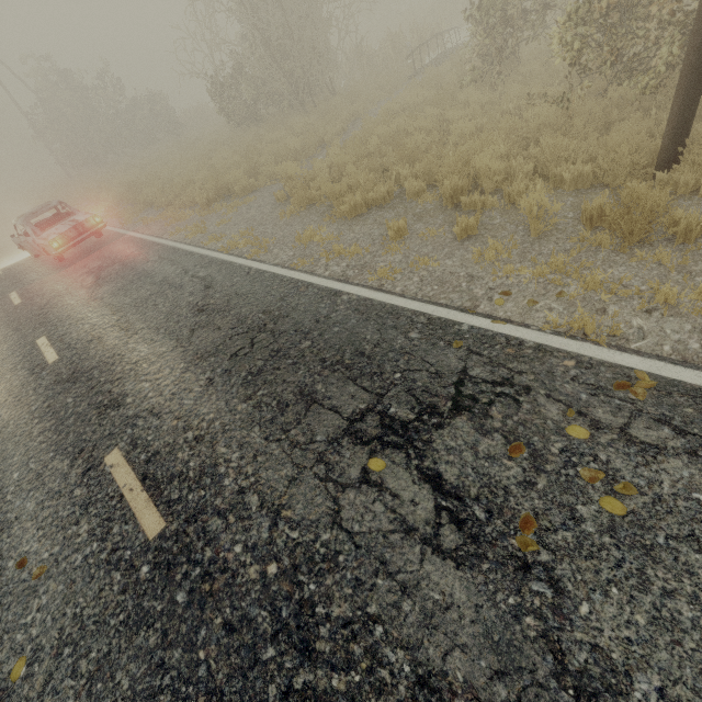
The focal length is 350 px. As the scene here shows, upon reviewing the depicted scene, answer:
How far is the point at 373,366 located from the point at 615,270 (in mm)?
3056

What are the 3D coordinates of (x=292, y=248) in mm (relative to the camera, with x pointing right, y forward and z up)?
(-1209, 7234, 2114)

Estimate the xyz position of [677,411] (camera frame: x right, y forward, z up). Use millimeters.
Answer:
(2466, 2652, -460)

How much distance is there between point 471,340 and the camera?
3.78 metres

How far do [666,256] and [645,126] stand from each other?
12.0ft

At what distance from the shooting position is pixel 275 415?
377 centimetres

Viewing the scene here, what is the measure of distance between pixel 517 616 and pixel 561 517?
69cm

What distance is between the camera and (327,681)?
2.11 m

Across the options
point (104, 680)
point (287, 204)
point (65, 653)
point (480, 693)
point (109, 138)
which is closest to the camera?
point (480, 693)

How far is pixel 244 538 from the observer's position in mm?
2904

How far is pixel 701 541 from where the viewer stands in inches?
81.7

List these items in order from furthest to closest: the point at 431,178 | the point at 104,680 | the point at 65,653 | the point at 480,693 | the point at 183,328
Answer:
1. the point at 431,178
2. the point at 183,328
3. the point at 65,653
4. the point at 104,680
5. the point at 480,693

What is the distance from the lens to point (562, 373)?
3172 millimetres

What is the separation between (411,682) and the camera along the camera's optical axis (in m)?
2.00

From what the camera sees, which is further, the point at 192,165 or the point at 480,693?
the point at 192,165

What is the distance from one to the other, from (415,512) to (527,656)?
3.21 feet

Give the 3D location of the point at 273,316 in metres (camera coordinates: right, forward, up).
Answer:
(-1.15, 5.24, 0.52)

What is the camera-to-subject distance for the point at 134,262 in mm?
9031

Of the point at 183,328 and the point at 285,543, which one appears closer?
the point at 285,543

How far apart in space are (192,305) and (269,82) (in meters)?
15.7

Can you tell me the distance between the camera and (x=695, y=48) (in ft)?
14.3

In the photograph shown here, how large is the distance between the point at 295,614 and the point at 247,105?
2201 cm

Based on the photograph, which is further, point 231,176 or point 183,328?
point 231,176
